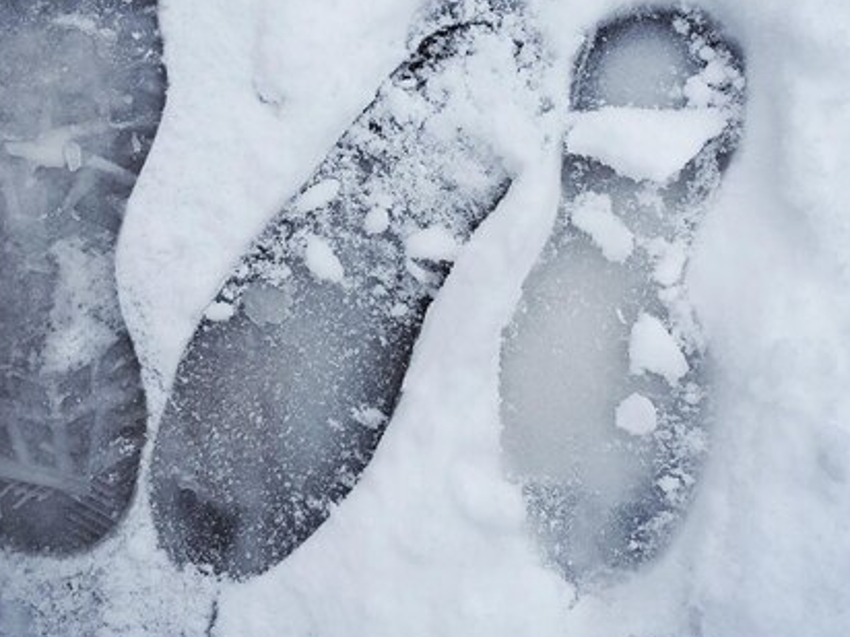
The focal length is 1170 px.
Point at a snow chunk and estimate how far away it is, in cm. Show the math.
Pixel: (644, 139)
Edges: (566, 143), (725, 126)
Apparent span = sqrt((725 - 566)^2 + (143 - 126)^2) = 160 px
Real span: about 7.0 cm
Distance = focal length * real span / apparent span = 1170 * 7.0 / 160 = 51.2 cm
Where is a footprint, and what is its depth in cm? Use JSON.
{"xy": [50, 217], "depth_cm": 53.3}
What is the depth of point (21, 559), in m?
0.54
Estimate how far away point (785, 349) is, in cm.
49.6
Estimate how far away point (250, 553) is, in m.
0.54
